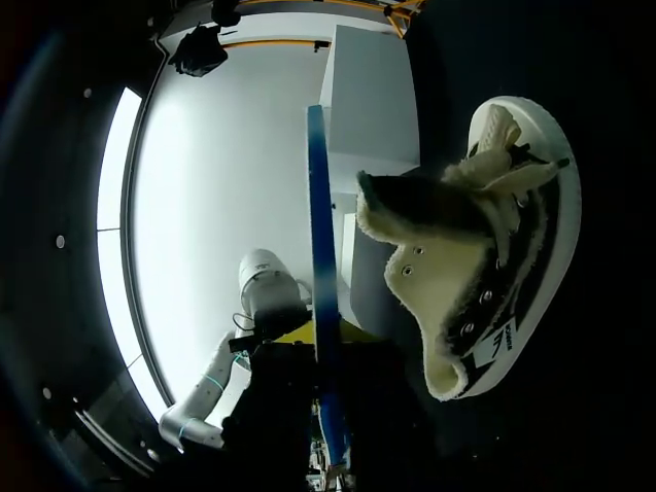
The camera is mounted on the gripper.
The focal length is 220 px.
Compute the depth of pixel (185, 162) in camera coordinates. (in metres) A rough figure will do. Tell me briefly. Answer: The camera is 1.4 m from pixel (185, 162).
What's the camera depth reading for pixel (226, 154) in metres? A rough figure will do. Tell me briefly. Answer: I'd say 1.4 m.
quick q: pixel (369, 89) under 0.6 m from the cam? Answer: Yes.
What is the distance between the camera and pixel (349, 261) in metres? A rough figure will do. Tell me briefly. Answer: 1.3 m from the camera.
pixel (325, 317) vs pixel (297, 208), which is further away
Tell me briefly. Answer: Pixel (297, 208) lies farther out.
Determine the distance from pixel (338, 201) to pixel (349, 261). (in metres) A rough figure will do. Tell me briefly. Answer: I'd say 0.5 m.
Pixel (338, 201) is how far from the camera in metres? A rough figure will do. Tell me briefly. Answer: Close to 1.6 m.
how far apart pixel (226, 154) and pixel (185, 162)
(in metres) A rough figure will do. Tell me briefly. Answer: It comes to 0.4 m.
